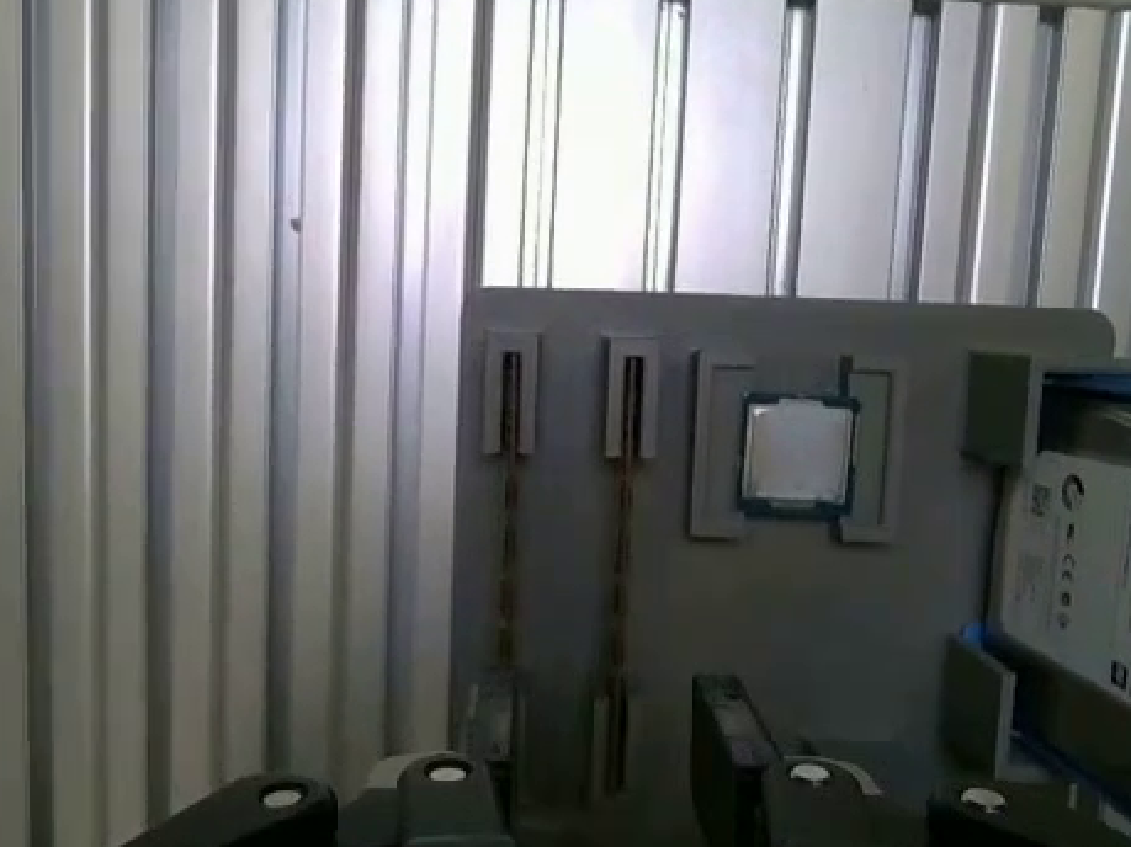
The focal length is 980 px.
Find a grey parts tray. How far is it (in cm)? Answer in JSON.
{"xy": [834, 616], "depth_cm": 31.5}
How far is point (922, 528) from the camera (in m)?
0.312
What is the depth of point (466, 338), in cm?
30.7
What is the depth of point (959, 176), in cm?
30.7
